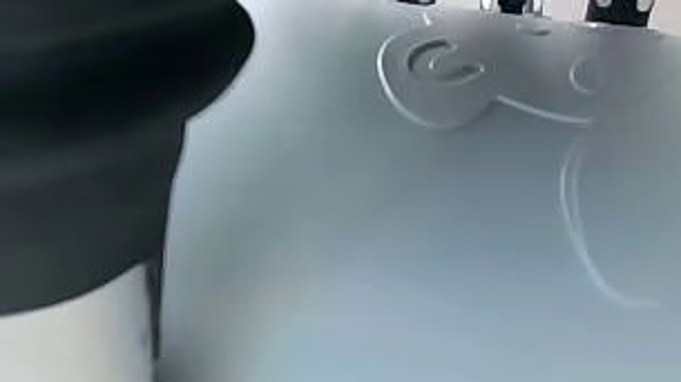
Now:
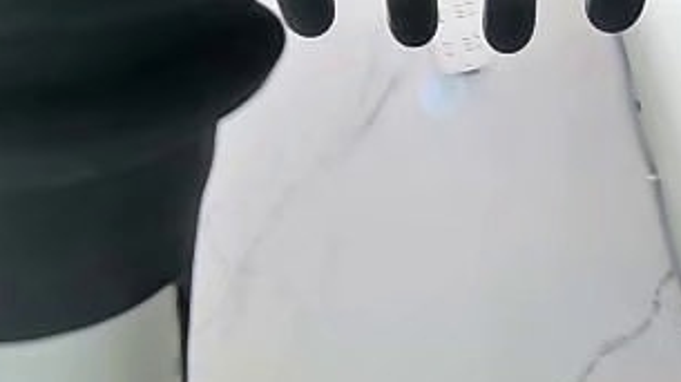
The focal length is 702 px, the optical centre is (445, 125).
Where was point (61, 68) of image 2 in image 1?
on the gripper
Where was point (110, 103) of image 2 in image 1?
on the gripper
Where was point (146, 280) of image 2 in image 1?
on the gripper
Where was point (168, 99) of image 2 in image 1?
on the gripper
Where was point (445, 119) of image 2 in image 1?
out of view
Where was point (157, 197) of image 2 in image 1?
on the gripper
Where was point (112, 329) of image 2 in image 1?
on the gripper
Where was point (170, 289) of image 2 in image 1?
on the gripper
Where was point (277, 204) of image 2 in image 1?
out of view
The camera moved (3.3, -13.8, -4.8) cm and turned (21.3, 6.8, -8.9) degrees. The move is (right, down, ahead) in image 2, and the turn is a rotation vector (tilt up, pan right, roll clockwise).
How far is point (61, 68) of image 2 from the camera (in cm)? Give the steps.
Match in image 1: it moves with the camera, so can't triangulate
Depth ≈ 5.1 cm
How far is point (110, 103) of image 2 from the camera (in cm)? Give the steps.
Match in image 1: it moves with the camera, so can't triangulate
Depth ≈ 5.5 cm
